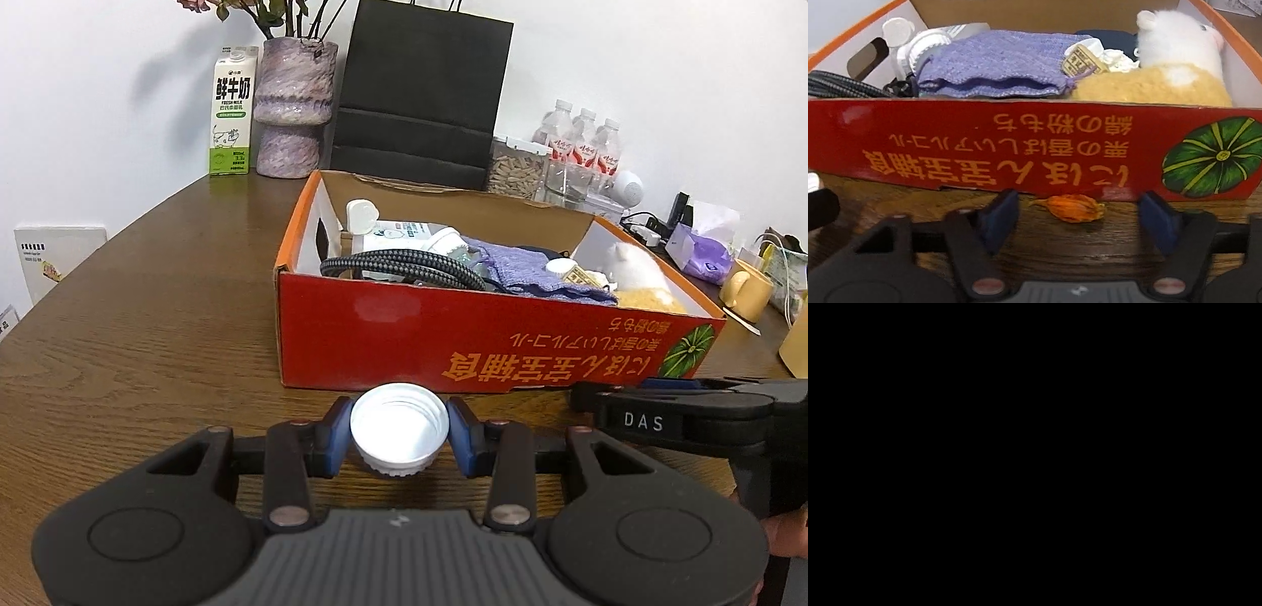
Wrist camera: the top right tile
Q: Check whether the width of the orange dried flower bud @ 1075,207 is under 3 centimetres.
A: yes
Q: How far is the orange dried flower bud @ 1075,207 away from the red cardboard box @ 1013,150, in cm? Number only.
A: 4.4
Q: Give an estimate of the overall length of the orange dried flower bud @ 1075,207. (in cm) Number only.
A: 3.1
